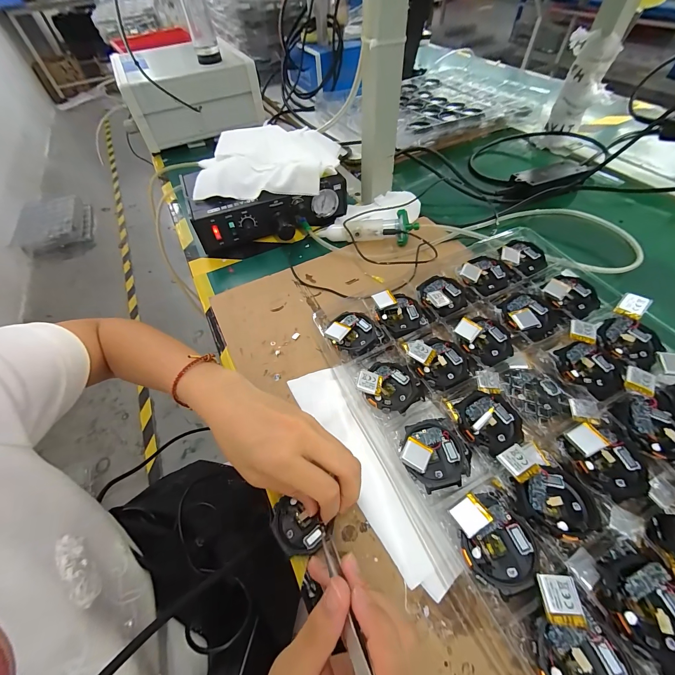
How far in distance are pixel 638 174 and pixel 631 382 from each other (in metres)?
0.553

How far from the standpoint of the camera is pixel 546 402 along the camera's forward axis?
29.0 cm

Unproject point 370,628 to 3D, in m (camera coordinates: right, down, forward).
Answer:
(0.016, 0.145, 0.152)

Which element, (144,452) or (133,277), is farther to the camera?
(133,277)

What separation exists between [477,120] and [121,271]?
1.880 meters

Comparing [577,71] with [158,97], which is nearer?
[577,71]

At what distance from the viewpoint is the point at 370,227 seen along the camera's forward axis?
1.477 feet

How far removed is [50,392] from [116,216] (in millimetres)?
2310

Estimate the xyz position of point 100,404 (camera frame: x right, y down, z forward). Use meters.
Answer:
(-0.921, 0.259, 1.189)

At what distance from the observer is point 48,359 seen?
0.251 meters

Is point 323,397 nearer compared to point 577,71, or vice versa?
point 323,397

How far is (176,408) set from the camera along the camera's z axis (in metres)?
1.170

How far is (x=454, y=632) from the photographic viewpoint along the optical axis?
0.695 ft

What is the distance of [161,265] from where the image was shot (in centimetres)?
167.3

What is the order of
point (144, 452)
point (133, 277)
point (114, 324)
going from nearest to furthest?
1. point (114, 324)
2. point (144, 452)
3. point (133, 277)

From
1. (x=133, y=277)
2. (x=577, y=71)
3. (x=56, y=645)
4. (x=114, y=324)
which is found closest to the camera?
(x=56, y=645)

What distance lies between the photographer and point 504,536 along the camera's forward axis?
22.0 centimetres

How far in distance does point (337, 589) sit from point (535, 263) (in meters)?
0.389

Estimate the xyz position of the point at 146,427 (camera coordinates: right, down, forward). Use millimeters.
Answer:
(-705, 330, 1125)

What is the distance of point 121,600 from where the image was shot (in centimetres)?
25.6

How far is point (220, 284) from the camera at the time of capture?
0.453 metres

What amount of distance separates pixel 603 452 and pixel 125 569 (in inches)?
16.00

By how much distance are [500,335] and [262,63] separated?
41.73 inches
